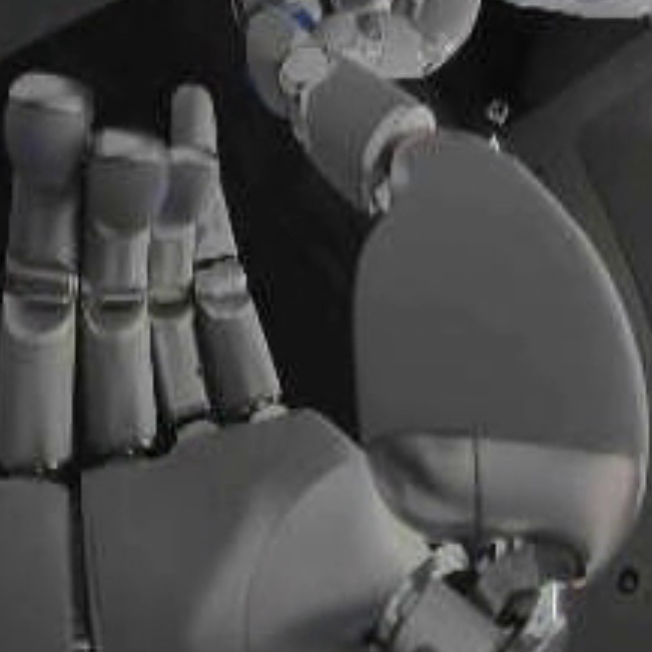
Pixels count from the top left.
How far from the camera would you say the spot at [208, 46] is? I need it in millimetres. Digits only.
979

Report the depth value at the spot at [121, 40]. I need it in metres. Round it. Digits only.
0.76

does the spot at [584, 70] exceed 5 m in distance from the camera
No

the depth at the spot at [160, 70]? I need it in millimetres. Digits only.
838

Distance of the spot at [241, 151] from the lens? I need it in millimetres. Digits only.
978

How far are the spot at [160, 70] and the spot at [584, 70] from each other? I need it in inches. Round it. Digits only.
120

